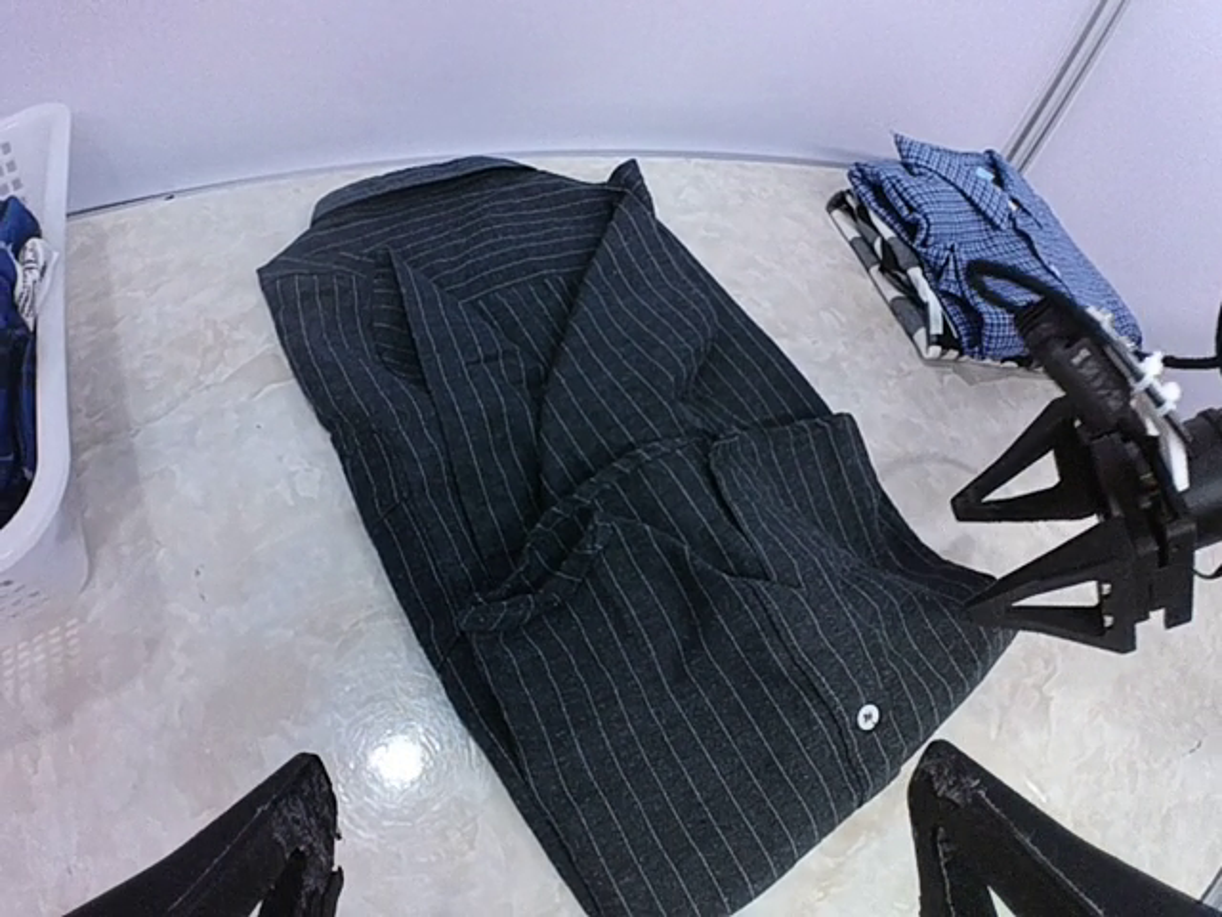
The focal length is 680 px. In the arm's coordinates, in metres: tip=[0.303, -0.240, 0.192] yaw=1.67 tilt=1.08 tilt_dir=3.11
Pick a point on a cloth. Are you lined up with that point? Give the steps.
Cloth: pixel (684, 621)
Going straight down, the gripper lands at: (516, 841)
Offset right in the picture ≈ 0.064 m
Offset up in the picture ≈ 0.090 m
Picture right, in the arm's axes = (cos(yaw), sin(yaw)) = (cos(1.67), sin(1.67)) = (-0.099, 0.995)
Picture up, in the arm's axes = (-sin(yaw), cos(yaw)) = (-0.995, -0.099)
Move = offset right * picture right + offset up * picture up = 0.064 * (-0.099, 0.995) + 0.090 * (-0.995, -0.099) = (-0.096, 0.055) m
Goal = tip + move = (0.303, -0.240) + (-0.096, 0.055) = (0.207, -0.185) m
Distance to move = sqrt((-0.096)^2 + 0.055^2) = 0.111 m
Lined up (within 0.02 m)? 0.111 >= 0.02, so no
